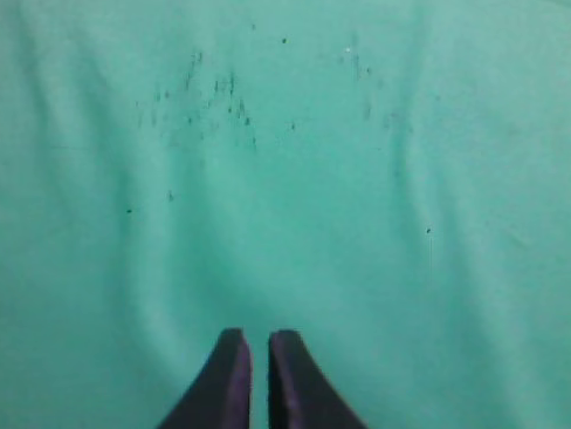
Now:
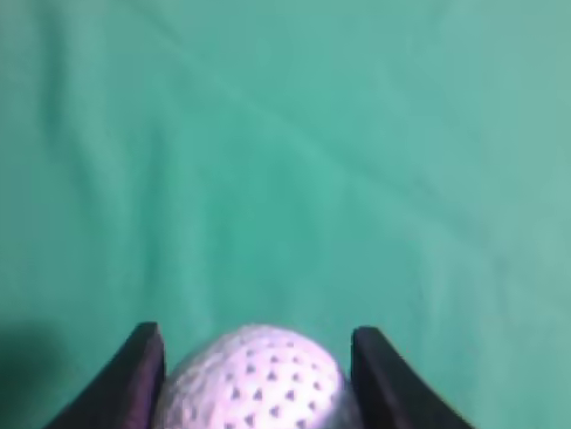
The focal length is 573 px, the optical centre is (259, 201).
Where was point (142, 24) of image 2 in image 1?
out of view
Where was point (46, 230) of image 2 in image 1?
out of view
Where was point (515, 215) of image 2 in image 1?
out of view
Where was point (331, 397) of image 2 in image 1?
moved
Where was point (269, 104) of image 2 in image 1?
out of view
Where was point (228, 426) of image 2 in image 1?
out of view
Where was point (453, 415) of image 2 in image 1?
on the gripper
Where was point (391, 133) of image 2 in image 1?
out of view
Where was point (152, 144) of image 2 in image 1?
out of view
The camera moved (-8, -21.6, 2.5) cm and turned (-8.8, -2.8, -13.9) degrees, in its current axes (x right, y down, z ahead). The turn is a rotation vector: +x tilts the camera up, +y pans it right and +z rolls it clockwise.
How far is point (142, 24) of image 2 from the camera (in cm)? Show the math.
In image 1: out of view, so can't triangulate
Depth by eye ~ 26.4 cm
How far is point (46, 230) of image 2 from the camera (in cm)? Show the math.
In image 1: out of view, so can't triangulate
Depth by eye ~ 26.5 cm
